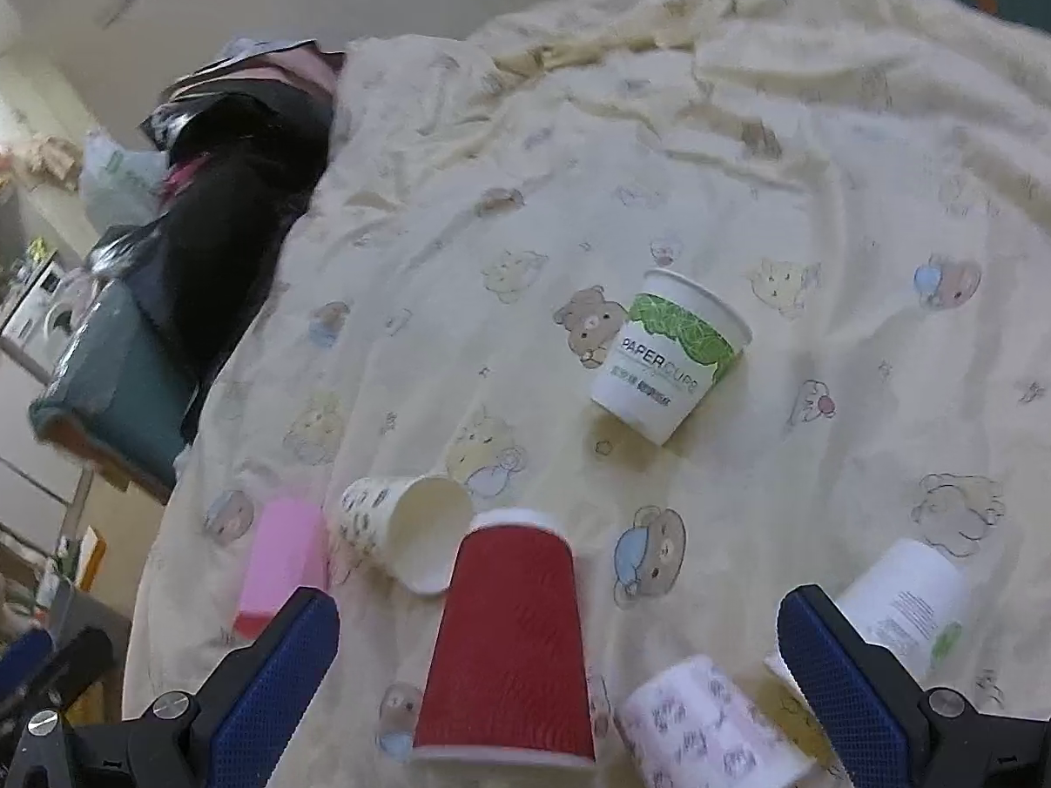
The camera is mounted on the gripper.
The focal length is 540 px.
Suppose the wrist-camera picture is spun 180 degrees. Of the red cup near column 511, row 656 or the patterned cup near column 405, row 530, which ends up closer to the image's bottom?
the patterned cup
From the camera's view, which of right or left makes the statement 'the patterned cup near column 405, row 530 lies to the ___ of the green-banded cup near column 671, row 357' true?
left
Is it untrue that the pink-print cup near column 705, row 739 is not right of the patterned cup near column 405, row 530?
yes
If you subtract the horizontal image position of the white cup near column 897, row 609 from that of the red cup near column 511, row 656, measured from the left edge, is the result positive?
no
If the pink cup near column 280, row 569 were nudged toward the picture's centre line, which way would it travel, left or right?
right
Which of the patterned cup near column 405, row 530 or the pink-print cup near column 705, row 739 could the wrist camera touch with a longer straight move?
the patterned cup
